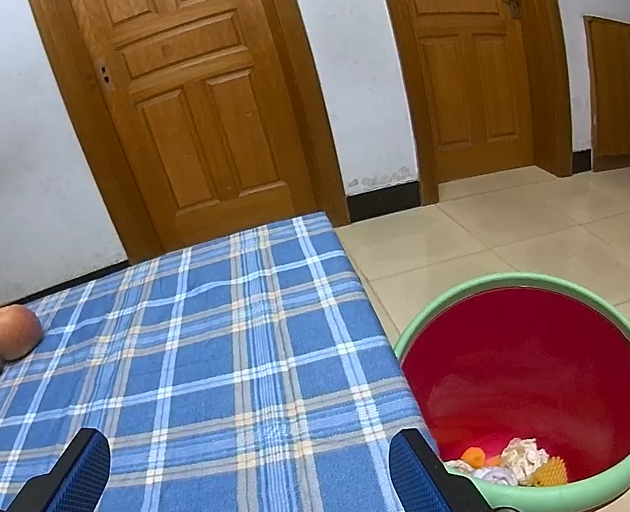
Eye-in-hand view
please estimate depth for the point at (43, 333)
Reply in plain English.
About 0.44 m.
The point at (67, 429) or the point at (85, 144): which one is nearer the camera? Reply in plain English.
The point at (67, 429).
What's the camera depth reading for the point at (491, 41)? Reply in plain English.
About 1.84 m from the camera.
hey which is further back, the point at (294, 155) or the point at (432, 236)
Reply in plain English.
The farther one is the point at (294, 155).
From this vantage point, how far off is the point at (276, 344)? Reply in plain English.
It's 0.35 m away.
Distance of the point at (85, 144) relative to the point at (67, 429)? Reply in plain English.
It comes to 1.51 m.
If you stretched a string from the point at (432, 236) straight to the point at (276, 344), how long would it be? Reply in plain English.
They're about 1.41 m apart.
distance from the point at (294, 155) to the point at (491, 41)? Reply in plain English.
1.22 m
